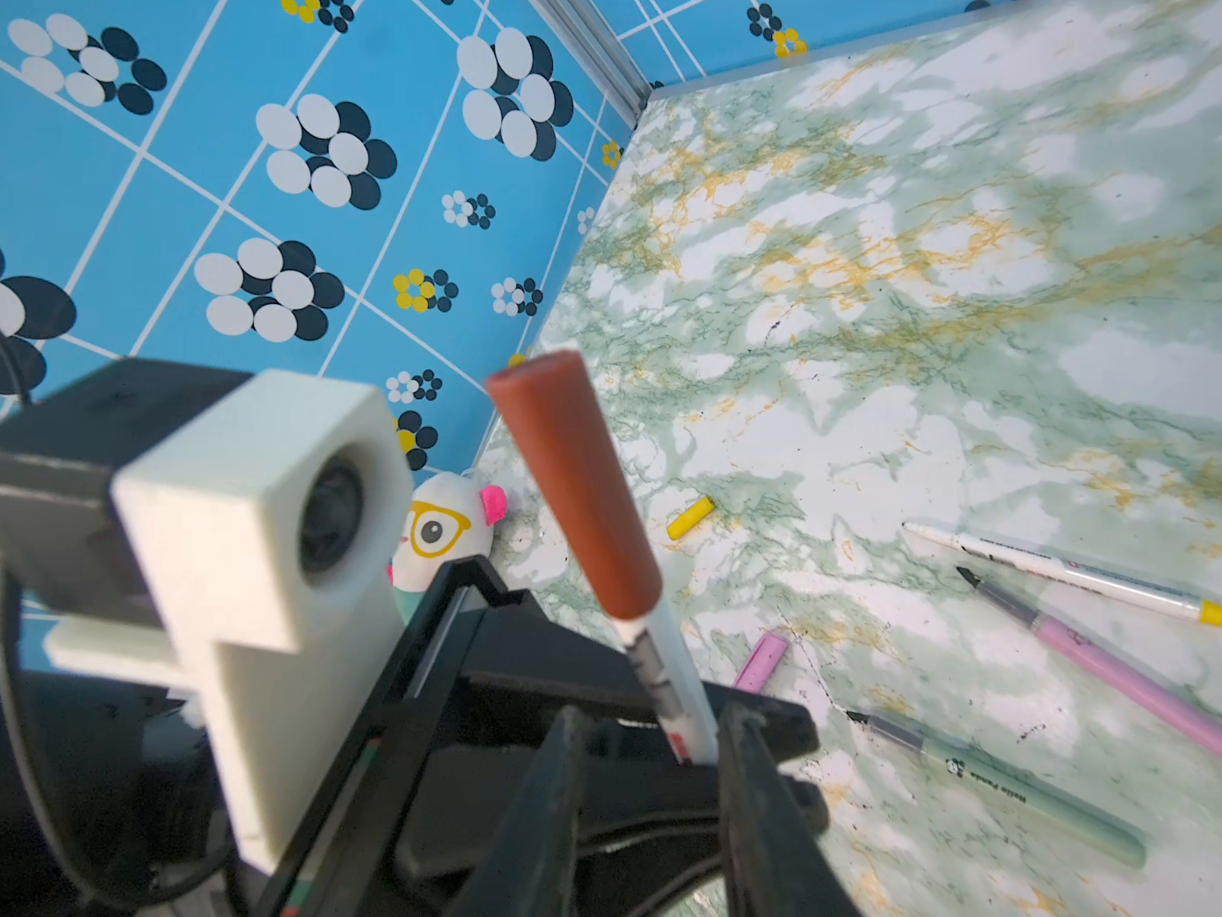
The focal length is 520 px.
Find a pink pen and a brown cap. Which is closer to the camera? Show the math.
Pink pen: at (1188, 720), depth ≈ 21.2 cm
Brown cap: at (540, 393), depth ≈ 6.3 cm
Comparison: 6.3 < 21.2
Closer: brown cap
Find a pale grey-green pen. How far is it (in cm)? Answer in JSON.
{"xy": [944, 756], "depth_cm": 25.4}
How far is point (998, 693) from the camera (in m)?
0.257
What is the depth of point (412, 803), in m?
0.099
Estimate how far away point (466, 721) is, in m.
0.119
